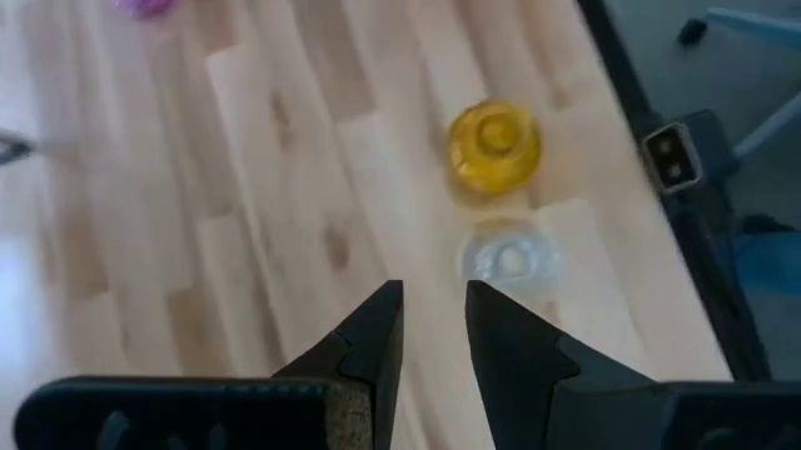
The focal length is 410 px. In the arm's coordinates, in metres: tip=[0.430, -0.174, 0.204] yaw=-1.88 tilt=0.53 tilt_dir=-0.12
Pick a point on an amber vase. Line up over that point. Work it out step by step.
Amber vase: pixel (494, 145)
Going straight down, the gripper lands at: (447, 298)
Offset right in the image ≈ 0.035 m
Offset up in the image ≈ 0.104 m
Image right, in the arm's axes = (cos(yaw), sin(yaw)) = (cos(-1.88), sin(-1.88)) = (-0.304, -0.953)
Image up, in the arm's axes = (-sin(yaw), cos(yaw)) = (0.953, -0.304)
Move = offset right × image right + offset up × image up = 0.035 × (-0.304, -0.953) + 0.104 × (0.953, -0.304) = (0.088, -0.065) m
Goal = tip + move = (0.430, -0.174) + (0.088, -0.065) = (0.518, -0.239) m
Distance to move = √(0.088² + (-0.065)²) = 0.109 m
Lined up to begin with (within 0.02 m)? 0.109 ≥ 0.02, so no
